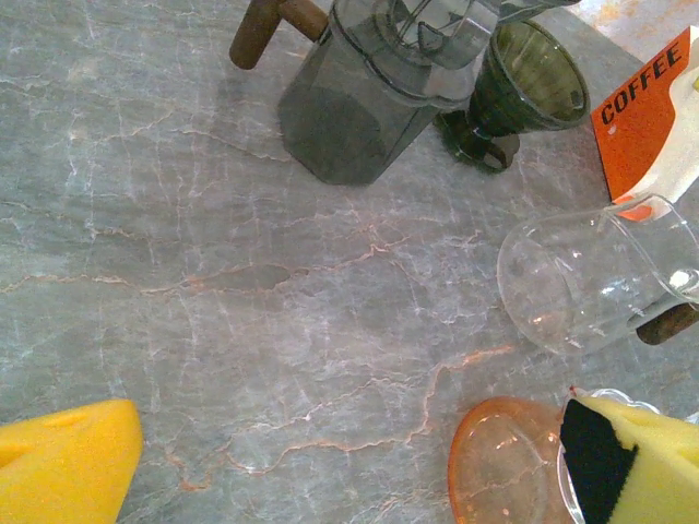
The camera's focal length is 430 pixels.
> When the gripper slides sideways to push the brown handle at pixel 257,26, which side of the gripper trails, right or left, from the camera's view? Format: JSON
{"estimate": "right"}
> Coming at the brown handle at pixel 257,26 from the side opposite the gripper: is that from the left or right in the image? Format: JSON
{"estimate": "left"}
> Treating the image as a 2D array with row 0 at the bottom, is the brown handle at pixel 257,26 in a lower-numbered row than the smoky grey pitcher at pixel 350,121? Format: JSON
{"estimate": "no"}
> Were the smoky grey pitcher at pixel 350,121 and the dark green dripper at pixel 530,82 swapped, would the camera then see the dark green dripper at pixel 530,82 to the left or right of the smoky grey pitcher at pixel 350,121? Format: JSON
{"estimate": "left"}
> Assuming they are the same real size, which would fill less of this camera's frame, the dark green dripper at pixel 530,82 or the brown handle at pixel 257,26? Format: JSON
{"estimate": "the dark green dripper"}
